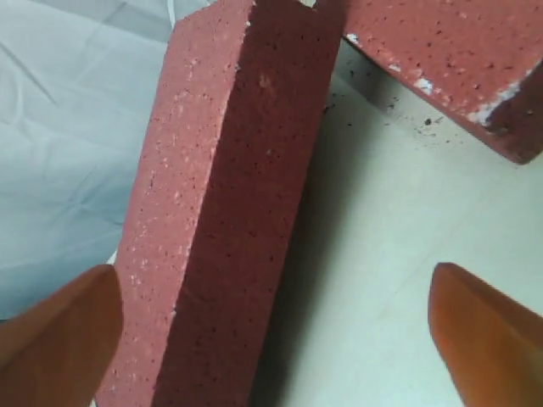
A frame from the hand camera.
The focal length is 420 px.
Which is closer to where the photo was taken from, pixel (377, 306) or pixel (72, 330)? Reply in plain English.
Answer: Pixel (72, 330) is in front.
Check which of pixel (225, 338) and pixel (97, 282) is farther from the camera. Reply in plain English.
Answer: Looks like pixel (225, 338).
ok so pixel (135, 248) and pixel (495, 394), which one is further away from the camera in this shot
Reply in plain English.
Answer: pixel (135, 248)
